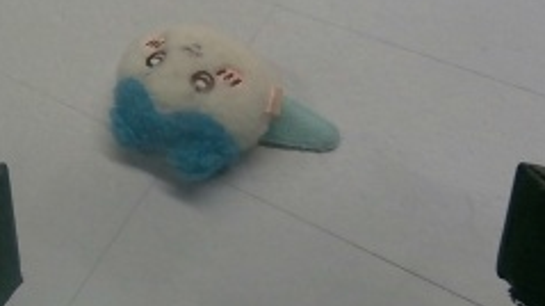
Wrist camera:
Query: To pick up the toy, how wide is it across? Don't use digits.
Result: seven centimetres
